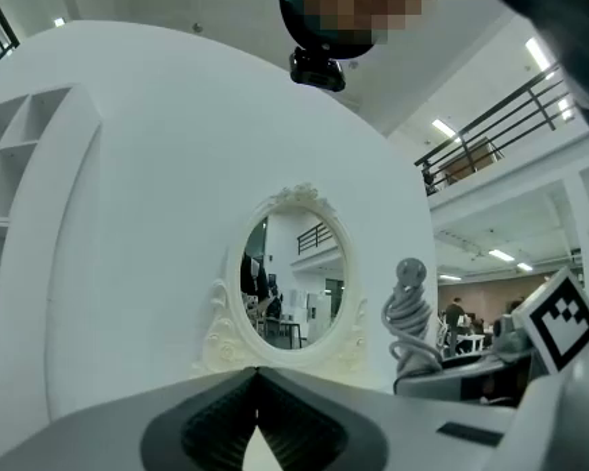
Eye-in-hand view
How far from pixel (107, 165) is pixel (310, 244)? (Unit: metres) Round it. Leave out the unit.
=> 0.94
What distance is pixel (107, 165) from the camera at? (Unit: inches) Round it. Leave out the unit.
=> 25
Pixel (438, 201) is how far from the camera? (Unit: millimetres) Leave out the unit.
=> 2888
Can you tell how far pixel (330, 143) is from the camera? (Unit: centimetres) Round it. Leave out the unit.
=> 107
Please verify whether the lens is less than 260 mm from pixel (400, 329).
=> yes
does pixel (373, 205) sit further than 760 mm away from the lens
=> yes
